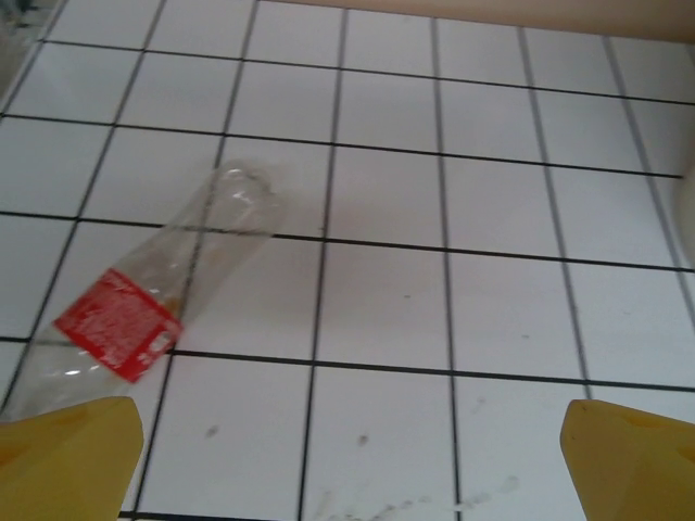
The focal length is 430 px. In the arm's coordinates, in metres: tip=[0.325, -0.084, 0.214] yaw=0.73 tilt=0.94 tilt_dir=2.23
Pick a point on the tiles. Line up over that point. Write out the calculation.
Tiles: at (500, 304)
Where the gripper would land: (320, 462)
Error right in the image ≈ 0.137 m
Error up in the image ≈ 0.112 m
Image right, in the arm's axes = (cos(yaw), sin(yaw)) = (cos(0.73), sin(0.73)) = (0.745, 0.667)
Image up, in the arm's axes = (-sin(yaw), cos(yaw)) = (-0.667, 0.745)
Move = error right × image right + error up × image up = 0.137 × (0.745, 0.667) + 0.112 × (-0.667, 0.745) = (0.027, 0.175) m
New position = tip + move = (0.325, -0.084) + (0.027, 0.175) = (0.352, 0.091) m
Distance to move = √(0.027² + 0.175²) = 0.177 m
Lined up before the move (within 0.02 m)? 0.177 ≥ 0.02, so no
